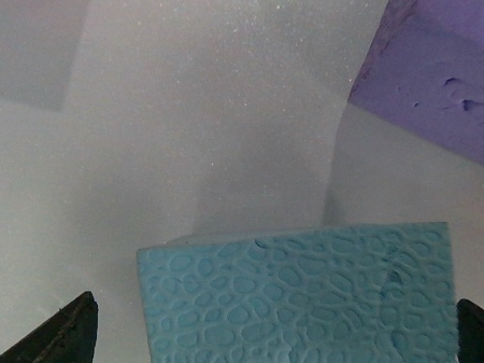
How far off are the gripper fingertips from the purple cube at (481, 49)? ~6.8 cm
how far is the speckled blue block at (303, 340) away from the gripper tips ~2.1 cm
